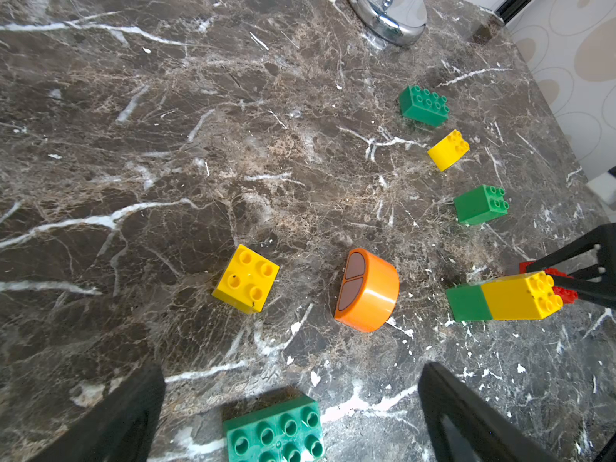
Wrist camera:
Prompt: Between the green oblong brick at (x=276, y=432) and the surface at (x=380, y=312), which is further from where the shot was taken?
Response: surface at (x=380, y=312)

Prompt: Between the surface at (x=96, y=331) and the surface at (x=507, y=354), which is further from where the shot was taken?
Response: surface at (x=507, y=354)

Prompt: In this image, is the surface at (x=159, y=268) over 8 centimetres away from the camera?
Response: Yes

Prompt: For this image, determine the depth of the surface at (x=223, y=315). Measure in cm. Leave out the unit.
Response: 18.8

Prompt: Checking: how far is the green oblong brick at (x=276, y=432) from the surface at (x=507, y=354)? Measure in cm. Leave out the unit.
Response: 28.1

